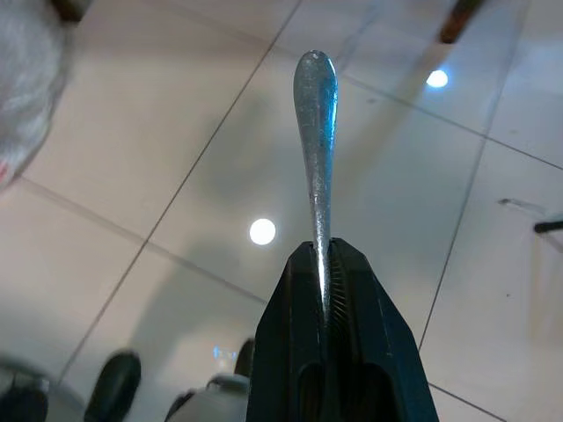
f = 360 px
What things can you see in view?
Black gripper jaws, a metal utensil, a tiled floor, light reflections, blurry dark objects
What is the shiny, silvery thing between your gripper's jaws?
A metal utensil handle
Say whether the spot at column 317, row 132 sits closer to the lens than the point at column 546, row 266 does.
yes
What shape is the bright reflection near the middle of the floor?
Round
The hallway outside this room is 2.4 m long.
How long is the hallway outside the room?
The hallway outside the room is 2.4 m long.
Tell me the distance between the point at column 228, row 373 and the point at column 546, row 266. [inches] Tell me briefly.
About 25.9 inches.
